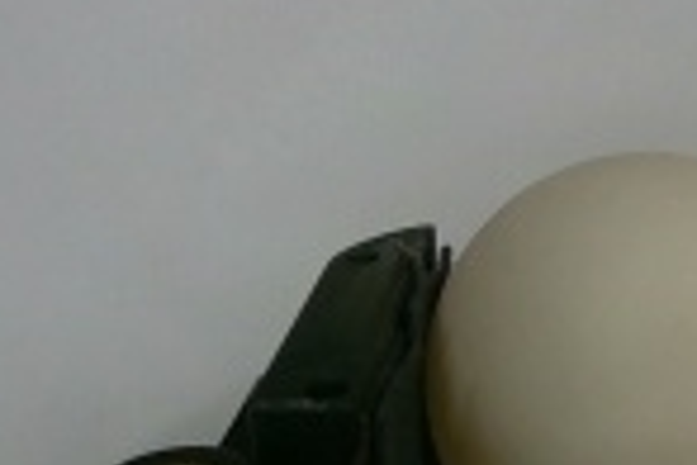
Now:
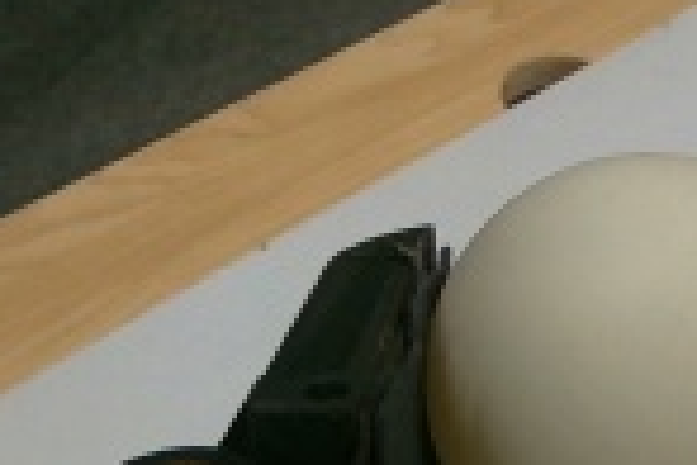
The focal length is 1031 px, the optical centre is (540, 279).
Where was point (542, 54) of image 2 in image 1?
out of view
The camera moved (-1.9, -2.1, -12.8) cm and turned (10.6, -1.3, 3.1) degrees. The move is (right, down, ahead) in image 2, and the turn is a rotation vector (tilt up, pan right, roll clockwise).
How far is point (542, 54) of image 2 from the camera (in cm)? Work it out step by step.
Same point in image 1: out of view, so can't triangulate
Depth by eye ≈ 46.1 cm
